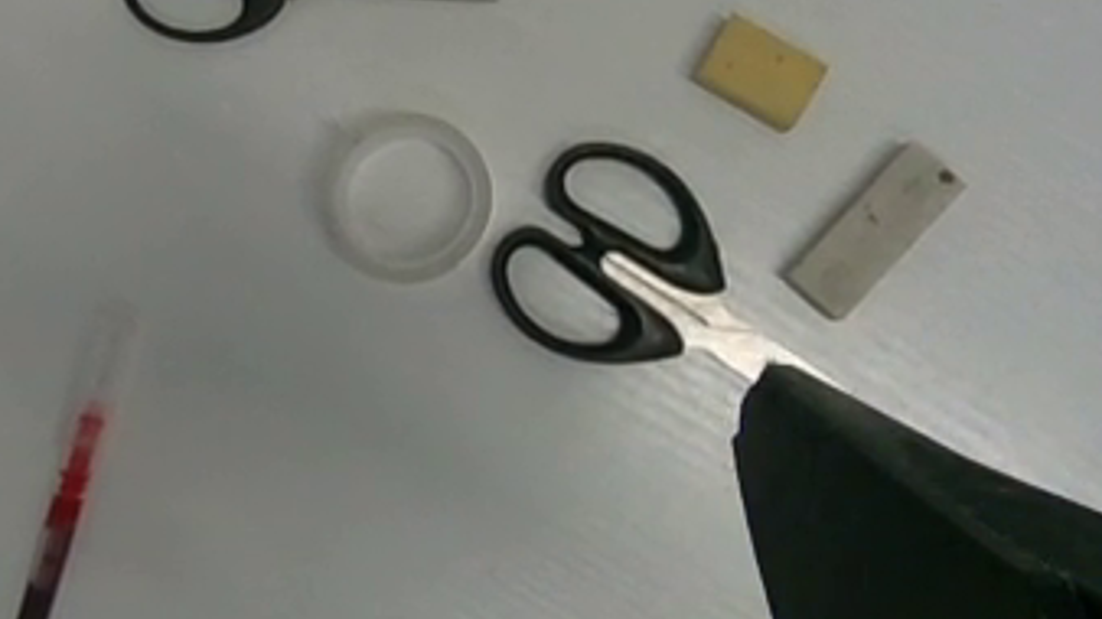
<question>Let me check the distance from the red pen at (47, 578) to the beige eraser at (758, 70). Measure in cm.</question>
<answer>26.1 centimeters</answer>
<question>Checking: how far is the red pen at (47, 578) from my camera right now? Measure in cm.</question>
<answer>38.9 centimeters</answer>
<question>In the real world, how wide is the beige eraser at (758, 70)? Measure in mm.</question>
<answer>34 millimeters</answer>
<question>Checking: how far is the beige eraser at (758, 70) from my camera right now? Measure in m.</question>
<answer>0.372 meters</answer>
